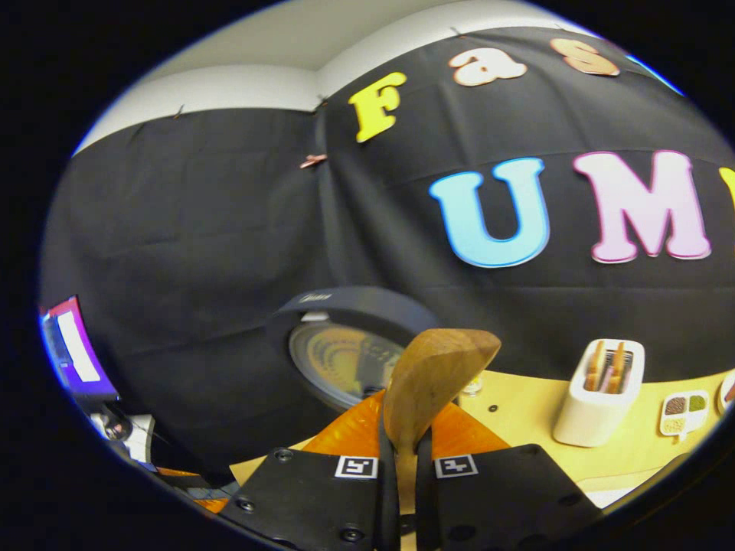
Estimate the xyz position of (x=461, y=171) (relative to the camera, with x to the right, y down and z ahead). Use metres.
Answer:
(0.245, -0.327, 0.582)

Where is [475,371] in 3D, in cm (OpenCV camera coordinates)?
(3.6, 3.7, 7.2)

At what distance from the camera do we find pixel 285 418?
96.9cm

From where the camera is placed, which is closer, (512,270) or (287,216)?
(512,270)

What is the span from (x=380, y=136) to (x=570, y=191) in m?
0.646

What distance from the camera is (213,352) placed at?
834mm

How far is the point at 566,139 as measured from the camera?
35.5 centimetres

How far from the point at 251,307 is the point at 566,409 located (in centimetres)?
113.0

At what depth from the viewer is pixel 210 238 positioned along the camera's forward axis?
907 millimetres

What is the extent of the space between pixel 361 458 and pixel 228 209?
1.149 meters

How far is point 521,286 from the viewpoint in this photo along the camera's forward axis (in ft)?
1.798

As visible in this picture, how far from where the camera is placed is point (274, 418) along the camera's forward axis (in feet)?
3.051

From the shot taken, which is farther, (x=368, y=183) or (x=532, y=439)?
(x=368, y=183)

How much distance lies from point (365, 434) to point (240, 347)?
1.054 m

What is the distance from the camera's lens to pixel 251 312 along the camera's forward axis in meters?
1.007

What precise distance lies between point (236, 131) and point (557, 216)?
143.9 centimetres

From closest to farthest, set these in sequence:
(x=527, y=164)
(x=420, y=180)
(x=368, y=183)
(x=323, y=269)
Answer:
(x=527, y=164) → (x=420, y=180) → (x=368, y=183) → (x=323, y=269)

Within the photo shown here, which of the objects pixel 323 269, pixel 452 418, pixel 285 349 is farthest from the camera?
pixel 323 269

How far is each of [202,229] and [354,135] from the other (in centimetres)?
77.6

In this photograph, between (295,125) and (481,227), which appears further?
(295,125)

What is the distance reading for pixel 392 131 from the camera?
69.8 cm

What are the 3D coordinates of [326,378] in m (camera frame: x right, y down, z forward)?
(-0.065, 0.170, 0.333)

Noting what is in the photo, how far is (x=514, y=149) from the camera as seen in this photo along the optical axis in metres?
0.464
